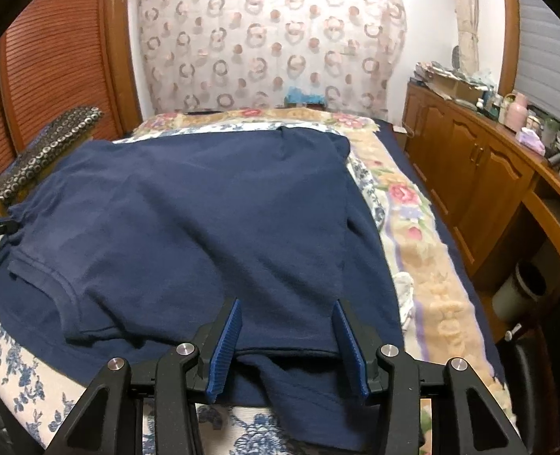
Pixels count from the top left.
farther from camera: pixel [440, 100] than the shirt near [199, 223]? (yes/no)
yes
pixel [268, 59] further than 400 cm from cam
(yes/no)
no
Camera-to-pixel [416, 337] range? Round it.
about 35 cm
